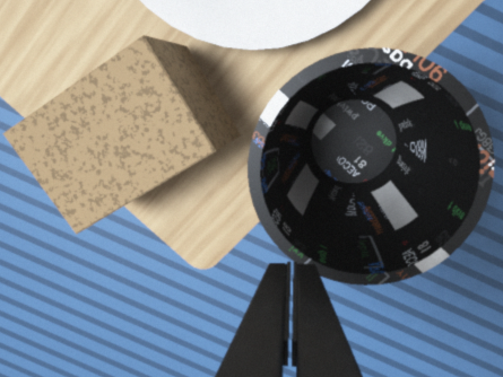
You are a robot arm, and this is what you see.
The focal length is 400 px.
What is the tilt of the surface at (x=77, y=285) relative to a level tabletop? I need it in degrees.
0
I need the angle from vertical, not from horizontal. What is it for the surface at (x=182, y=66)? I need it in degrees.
0
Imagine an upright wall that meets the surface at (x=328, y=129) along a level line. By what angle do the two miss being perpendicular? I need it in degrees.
0
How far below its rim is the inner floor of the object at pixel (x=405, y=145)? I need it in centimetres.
8.7
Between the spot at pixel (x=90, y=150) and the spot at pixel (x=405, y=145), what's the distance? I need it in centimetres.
16.3
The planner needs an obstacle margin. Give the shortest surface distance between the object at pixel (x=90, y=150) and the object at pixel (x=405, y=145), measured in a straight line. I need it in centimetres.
2.4
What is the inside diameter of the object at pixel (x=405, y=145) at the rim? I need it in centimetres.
8.3
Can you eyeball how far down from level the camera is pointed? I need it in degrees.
72
